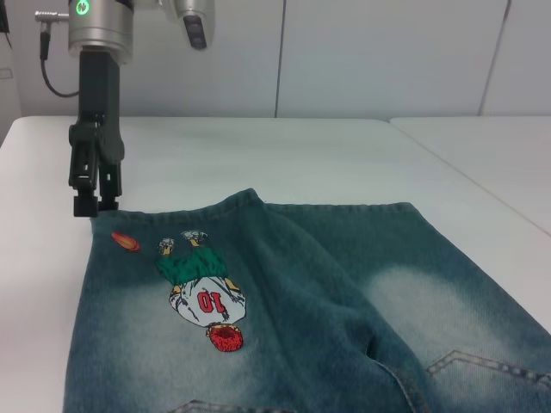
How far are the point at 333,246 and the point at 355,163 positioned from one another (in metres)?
0.232

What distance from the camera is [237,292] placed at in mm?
435

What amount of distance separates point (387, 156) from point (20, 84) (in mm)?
541

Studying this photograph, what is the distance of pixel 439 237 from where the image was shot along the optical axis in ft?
1.759

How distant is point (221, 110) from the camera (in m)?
0.853

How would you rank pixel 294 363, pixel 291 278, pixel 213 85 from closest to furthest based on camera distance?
1. pixel 294 363
2. pixel 291 278
3. pixel 213 85

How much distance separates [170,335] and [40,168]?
0.336 meters

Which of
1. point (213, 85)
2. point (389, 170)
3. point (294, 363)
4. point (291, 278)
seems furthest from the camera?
point (213, 85)

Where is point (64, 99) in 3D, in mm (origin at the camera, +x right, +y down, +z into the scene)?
(-324, -162, 786)

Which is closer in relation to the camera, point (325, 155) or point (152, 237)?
point (152, 237)

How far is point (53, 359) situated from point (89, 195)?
0.464ft

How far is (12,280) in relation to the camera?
0.424 meters

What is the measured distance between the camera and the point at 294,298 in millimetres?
416

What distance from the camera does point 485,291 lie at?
0.459 metres

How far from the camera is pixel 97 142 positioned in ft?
1.457

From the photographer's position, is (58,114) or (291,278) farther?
(58,114)

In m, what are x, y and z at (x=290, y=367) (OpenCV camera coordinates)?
(0.006, 0.112, 0.364)

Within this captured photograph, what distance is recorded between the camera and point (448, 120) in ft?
3.064

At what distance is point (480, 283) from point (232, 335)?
0.758 ft

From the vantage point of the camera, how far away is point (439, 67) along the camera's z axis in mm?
910

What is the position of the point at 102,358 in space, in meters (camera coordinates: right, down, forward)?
(-0.121, 0.101, 0.354)

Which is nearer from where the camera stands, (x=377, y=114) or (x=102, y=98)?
(x=102, y=98)

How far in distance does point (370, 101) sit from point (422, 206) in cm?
35.3
